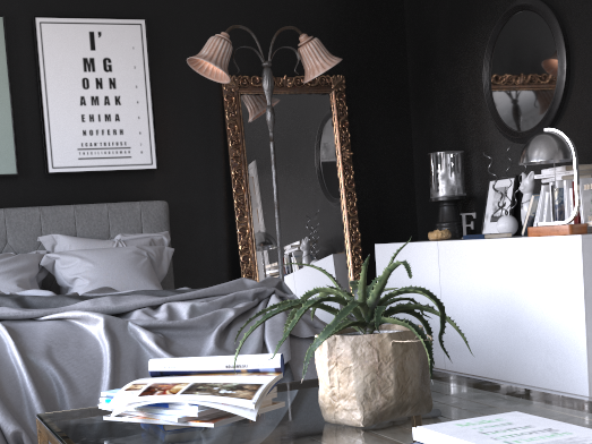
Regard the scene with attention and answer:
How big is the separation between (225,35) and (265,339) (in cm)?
285

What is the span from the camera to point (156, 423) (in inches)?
83.5

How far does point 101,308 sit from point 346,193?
3.35 meters

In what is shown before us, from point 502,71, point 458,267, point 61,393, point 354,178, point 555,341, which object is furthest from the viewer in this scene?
point 354,178

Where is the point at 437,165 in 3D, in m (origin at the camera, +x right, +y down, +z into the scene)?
(1.01, -0.40, 7.19)

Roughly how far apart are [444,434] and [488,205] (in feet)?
17.9

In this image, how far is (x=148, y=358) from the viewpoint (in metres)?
4.47

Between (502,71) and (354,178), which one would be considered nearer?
(502,71)

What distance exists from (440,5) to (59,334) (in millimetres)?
4341

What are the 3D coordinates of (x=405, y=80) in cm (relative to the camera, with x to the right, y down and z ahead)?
(88, -111, 810)

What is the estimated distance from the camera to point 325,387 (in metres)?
2.11

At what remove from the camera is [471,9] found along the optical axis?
721cm

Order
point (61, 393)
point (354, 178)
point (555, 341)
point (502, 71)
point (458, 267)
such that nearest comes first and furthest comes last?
point (61, 393)
point (555, 341)
point (458, 267)
point (502, 71)
point (354, 178)

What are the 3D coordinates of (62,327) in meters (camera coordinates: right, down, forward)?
(-1.05, 0.48, 4.51)

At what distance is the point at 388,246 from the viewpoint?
23.4 feet

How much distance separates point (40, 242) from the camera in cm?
683

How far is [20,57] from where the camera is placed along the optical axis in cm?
701

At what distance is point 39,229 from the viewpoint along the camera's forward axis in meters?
6.83

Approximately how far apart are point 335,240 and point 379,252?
50 cm

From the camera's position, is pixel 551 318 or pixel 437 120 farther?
pixel 437 120

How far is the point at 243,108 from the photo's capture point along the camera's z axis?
24.7 feet

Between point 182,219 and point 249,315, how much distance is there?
8.93 feet

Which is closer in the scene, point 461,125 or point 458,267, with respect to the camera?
point 458,267
